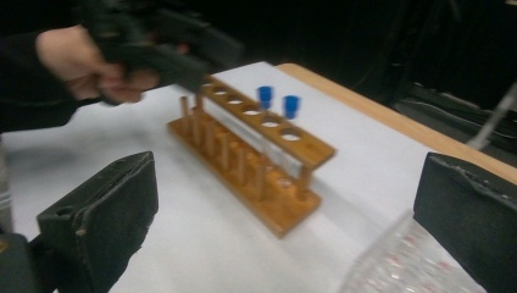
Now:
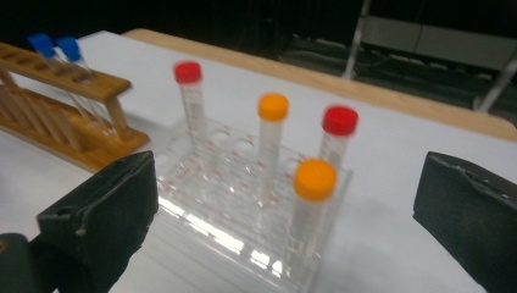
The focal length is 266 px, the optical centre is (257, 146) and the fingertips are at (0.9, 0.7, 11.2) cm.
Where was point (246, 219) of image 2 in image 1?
out of view
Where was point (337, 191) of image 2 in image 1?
out of view
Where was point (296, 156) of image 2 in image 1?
out of view
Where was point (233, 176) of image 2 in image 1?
out of view
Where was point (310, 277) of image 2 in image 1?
out of view
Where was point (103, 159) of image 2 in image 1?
[280, 216]
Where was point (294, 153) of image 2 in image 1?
out of view
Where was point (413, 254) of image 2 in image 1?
out of view
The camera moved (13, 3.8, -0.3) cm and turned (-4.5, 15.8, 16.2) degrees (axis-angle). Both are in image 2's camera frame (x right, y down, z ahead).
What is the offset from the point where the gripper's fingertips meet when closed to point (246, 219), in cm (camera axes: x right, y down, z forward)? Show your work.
Same point in image 1: out of view, so can't triangulate
Depth: about 17.0 cm
Right of the camera = (x - centre x) * depth / focal length = (246 - 257) * 17.0 / 266 = -0.7 cm
Down from the camera = (y - centre y) * depth / focal length = (219 - 146) * 17.0 / 266 = 4.7 cm
Offset = (right, down, depth) - fingertips = (-0.7, 4.7, 17.0) - (0.9, 0.7, 11.2) = (-1.6, 4.0, 5.8) cm
Between the fingers? no
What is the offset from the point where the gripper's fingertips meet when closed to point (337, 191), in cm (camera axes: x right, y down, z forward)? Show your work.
Same point in image 1: out of view, so can't triangulate
Depth: about 18.6 cm
Right of the camera = (x - centre x) * depth / focal length = (337 - 257) * 18.6 / 266 = 5.6 cm
Down from the camera = (y - centre y) * depth / focal length = (191 - 146) * 18.6 / 266 = 3.1 cm
Offset = (right, down, depth) - fingertips = (5.6, 3.1, 18.6) - (0.9, 0.7, 11.2) = (4.7, 2.4, 7.4) cm
Between the fingers? no
